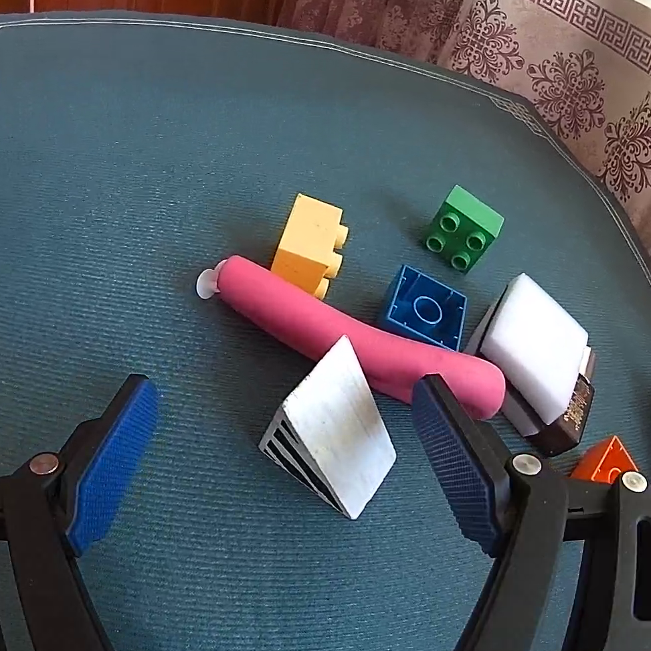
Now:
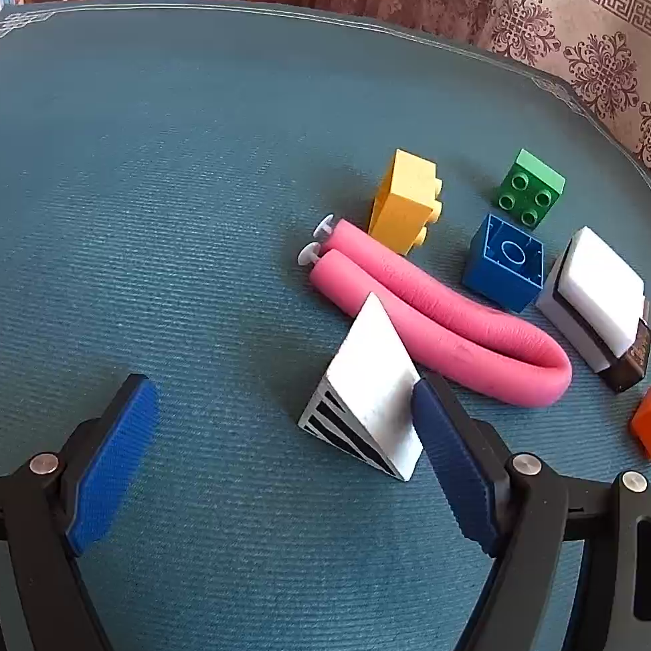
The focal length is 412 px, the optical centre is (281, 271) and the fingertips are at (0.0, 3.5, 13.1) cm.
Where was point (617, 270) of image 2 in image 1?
[555, 323]
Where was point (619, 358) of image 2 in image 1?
[550, 425]
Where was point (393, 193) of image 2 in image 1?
[282, 248]
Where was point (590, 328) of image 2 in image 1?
[516, 393]
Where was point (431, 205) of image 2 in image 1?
[326, 259]
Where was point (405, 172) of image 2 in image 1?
[301, 221]
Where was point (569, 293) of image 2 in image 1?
[493, 354]
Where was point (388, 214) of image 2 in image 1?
[282, 267]
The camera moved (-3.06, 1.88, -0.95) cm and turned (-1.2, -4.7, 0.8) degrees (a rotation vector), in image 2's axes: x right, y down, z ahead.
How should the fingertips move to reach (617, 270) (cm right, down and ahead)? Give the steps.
Match in image 1: (555, 323)
Lens distortion: too large to triangulate
Estimated depth ≈ 15.4 cm
Right of the camera ≈ 16.6 cm
Down from the camera ≈ -0.1 cm
From the fingertips = (right, down, depth) - fingertips = (16.6, -0.1, 15.4) - (0.0, 3.5, 13.1) = (16.6, -3.6, 2.3) cm
Would closing now pinch that exact spot? no
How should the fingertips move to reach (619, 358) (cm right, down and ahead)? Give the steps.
Match in image 1: (550, 425)
Lens distortion: too large to triangulate
Estimated depth ≈ 13.6 cm
Right of the camera ≈ 15.2 cm
Down from the camera ≈ 3.9 cm
From the fingertips = (right, down, depth) - fingertips = (15.2, 3.9, 13.6) - (0.0, 3.5, 13.1) = (15.2, 0.4, 0.5) cm
Would closing now pinch that exact spot? no
